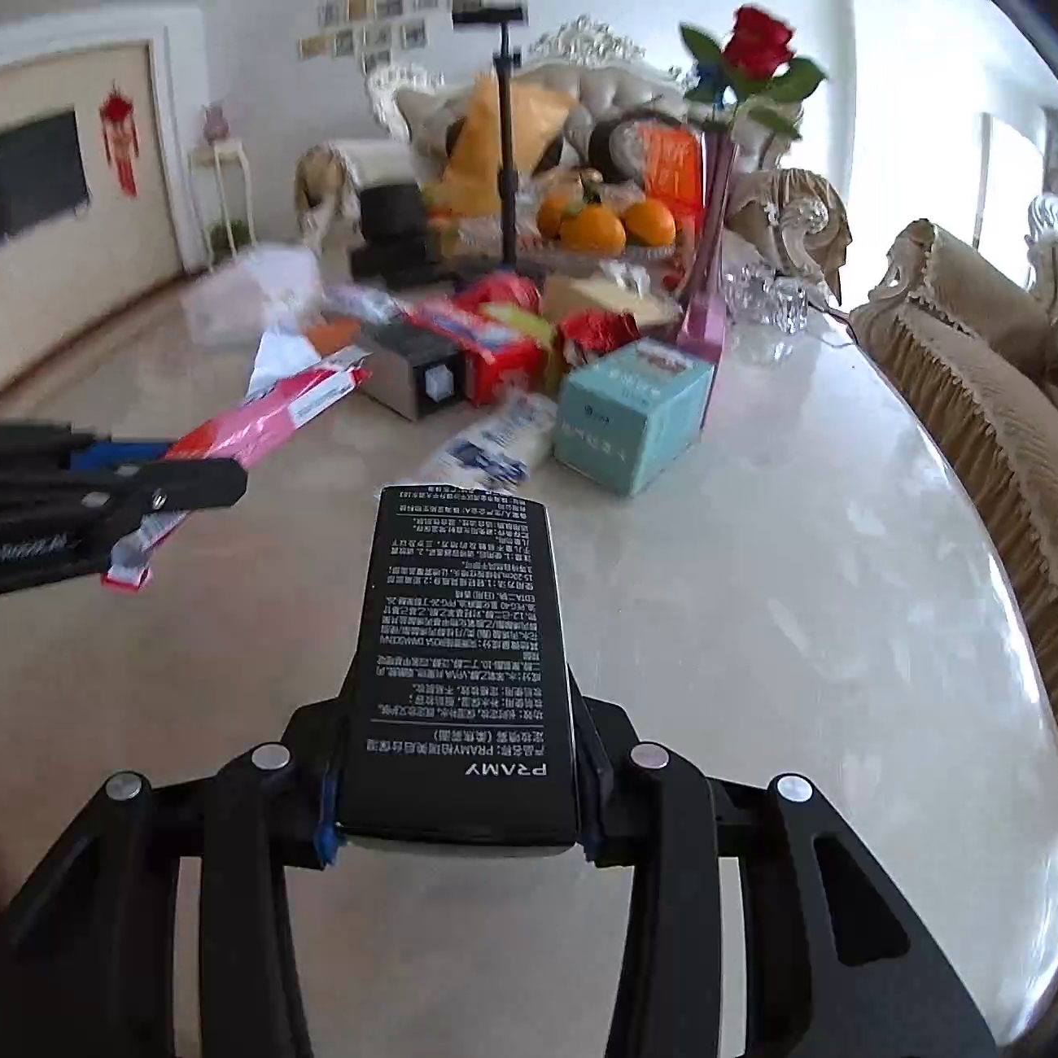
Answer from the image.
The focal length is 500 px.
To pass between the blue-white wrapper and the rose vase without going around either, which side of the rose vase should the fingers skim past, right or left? left
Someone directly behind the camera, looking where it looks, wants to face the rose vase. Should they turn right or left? right
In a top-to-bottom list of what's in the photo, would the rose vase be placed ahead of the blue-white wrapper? yes
